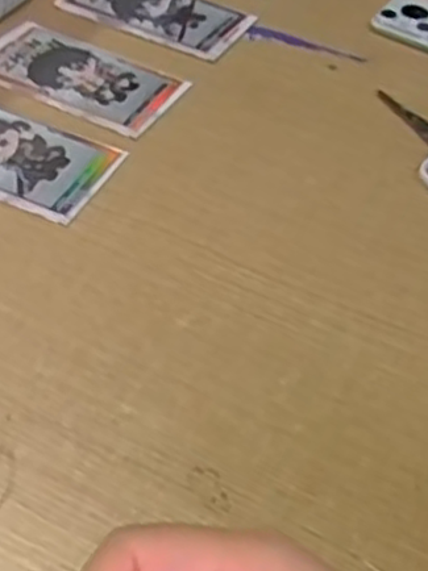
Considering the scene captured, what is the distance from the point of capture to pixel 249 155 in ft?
1.993

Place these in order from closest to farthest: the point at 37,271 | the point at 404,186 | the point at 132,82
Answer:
1. the point at 37,271
2. the point at 404,186
3. the point at 132,82

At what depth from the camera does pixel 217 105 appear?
643 mm

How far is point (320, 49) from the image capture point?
701mm

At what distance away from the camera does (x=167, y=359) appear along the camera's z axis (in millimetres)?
482

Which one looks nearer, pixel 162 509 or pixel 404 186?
pixel 162 509

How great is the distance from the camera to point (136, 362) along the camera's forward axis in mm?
481

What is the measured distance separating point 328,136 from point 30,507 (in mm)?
349

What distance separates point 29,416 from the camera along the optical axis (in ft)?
1.494

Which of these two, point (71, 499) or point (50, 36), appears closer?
point (71, 499)

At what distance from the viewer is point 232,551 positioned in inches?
9.48

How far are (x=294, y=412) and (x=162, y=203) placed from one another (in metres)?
0.184

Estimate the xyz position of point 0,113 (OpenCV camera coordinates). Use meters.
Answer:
(-0.162, -0.131, 0.623)

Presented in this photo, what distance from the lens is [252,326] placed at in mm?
502

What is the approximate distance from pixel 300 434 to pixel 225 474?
47 millimetres

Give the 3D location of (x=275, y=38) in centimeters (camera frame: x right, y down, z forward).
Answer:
(5.5, -21.9, 71.5)

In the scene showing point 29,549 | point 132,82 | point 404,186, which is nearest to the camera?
point 29,549

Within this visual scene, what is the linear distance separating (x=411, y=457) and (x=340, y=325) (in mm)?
91

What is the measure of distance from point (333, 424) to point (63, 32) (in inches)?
17.04

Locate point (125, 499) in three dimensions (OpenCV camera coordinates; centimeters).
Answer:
(-4.4, 10.6, 42.7)

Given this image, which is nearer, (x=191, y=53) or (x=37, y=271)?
(x=37, y=271)

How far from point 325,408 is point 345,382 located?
21 millimetres

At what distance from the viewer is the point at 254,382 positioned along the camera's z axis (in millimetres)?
475
